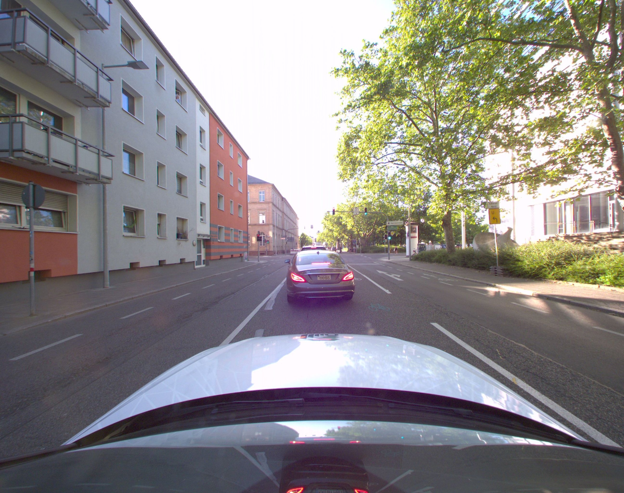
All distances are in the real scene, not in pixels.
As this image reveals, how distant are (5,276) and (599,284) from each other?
1736cm

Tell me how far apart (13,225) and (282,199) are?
51.4 meters

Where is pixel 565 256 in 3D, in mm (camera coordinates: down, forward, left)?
(453, 9191, -9805)

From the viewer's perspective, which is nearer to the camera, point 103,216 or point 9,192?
point 9,192

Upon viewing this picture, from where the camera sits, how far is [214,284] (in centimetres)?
1044

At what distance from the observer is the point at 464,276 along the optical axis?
445 inches

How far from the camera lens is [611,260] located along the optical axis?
24.4ft

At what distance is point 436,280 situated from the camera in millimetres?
10473

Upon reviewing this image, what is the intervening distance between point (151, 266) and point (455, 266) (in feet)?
58.6

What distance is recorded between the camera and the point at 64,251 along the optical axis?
782 centimetres

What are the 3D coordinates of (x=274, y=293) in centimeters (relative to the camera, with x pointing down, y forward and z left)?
(161, 790, 142)

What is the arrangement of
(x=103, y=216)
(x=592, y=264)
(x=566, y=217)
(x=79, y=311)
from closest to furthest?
1. (x=79, y=311)
2. (x=592, y=264)
3. (x=103, y=216)
4. (x=566, y=217)

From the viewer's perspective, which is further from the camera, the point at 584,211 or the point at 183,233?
the point at 584,211

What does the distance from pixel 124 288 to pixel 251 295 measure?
568cm

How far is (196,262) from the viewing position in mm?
17018

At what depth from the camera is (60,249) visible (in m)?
7.69

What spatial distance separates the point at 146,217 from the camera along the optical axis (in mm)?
11518

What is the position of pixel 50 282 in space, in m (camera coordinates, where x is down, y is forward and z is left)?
(1.20, 7.52, 8.56)

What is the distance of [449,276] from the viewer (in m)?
12.2

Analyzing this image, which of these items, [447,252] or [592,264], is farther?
[447,252]

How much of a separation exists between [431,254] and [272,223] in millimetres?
31402

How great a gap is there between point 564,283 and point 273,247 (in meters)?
41.2

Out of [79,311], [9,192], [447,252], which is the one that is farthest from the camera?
[447,252]
